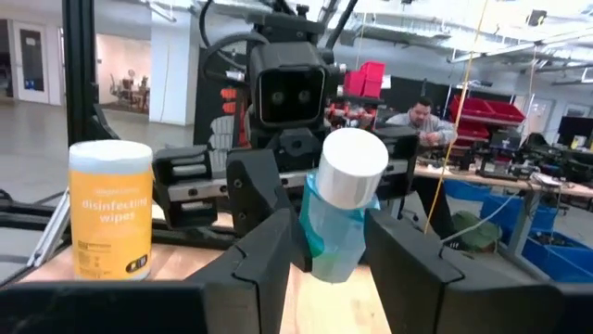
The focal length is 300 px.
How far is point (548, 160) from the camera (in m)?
2.620
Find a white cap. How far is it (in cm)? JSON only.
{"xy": [355, 156], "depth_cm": 10.2}
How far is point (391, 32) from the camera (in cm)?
459.8
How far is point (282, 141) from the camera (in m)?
0.203
